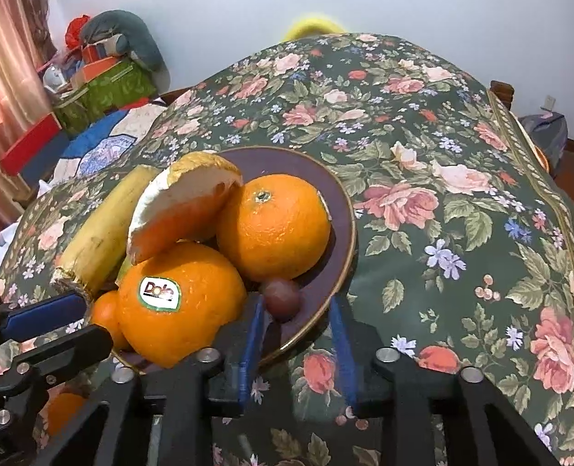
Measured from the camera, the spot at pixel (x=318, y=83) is 39.0cm away.
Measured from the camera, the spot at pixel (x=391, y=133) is 25.1cm away.
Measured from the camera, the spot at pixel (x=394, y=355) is 7.4cm away.
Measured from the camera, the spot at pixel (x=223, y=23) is 110.7cm away.
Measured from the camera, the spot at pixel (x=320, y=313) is 12.9cm away.
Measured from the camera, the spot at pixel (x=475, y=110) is 30.7cm away.
